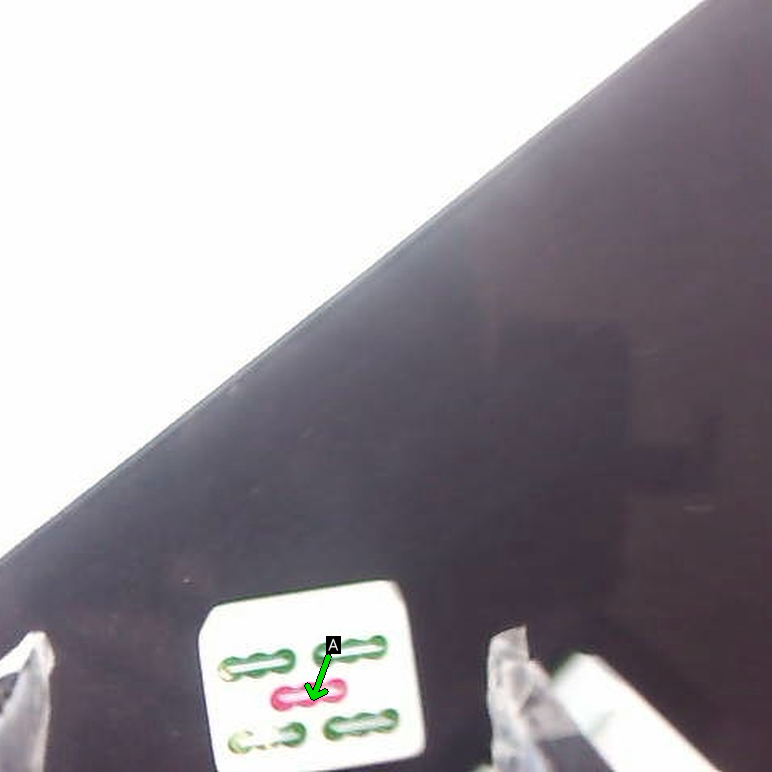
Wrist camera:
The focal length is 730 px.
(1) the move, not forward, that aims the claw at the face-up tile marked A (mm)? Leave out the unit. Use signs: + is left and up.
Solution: (-4, -56)
